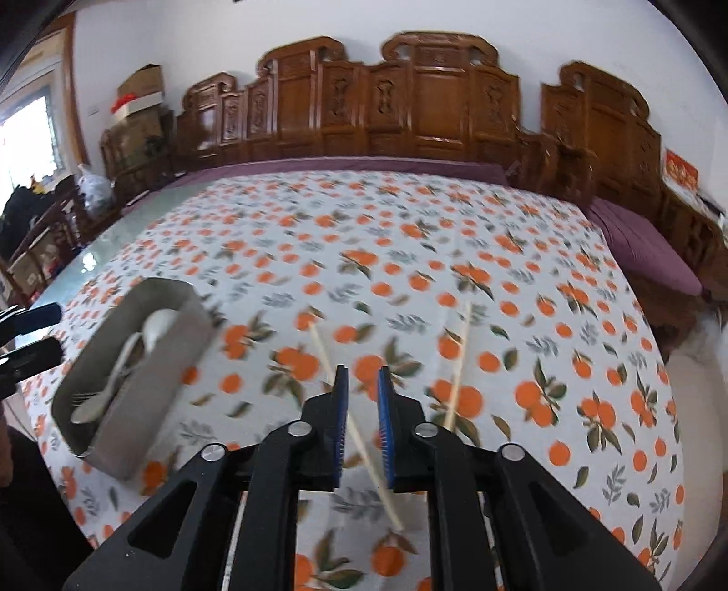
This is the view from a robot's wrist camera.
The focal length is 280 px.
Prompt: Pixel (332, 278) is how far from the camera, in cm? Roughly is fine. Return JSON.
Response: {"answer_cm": 32}

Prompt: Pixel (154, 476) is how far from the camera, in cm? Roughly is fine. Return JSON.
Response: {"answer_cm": 15}

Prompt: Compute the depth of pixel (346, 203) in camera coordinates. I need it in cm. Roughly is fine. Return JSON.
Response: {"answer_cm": 47}

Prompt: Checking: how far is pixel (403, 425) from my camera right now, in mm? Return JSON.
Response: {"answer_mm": 85}

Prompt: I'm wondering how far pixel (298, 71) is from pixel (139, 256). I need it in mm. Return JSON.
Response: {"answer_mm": 1240}

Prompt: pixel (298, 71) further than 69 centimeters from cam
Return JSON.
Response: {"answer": true}

